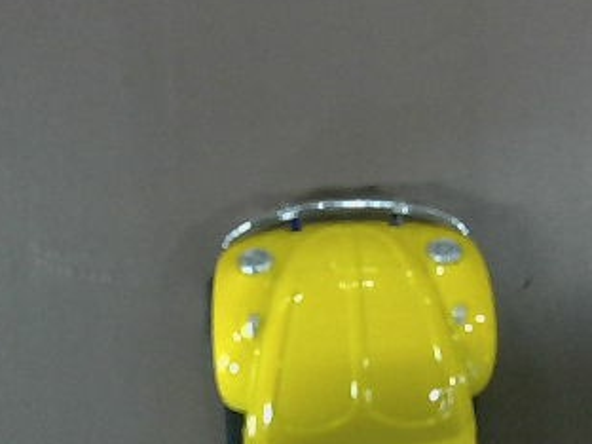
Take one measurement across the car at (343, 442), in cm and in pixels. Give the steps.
True span ~ 3.9 cm
Edge pixels: (241, 442), (477, 442)
Apparent span = 477 - 241 = 236 px
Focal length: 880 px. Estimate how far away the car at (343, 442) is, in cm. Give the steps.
Distance from the camera = focal length * true span / apparent span = 880 * 3.9 / 236 = 14.5 cm
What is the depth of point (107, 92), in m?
0.158
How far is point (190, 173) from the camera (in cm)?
16.3
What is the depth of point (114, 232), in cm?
16.4
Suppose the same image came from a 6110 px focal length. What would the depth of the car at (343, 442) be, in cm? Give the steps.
Distance from the camera = focal length * true span / apparent span = 6110 * 3.9 / 236 = 101.0 cm
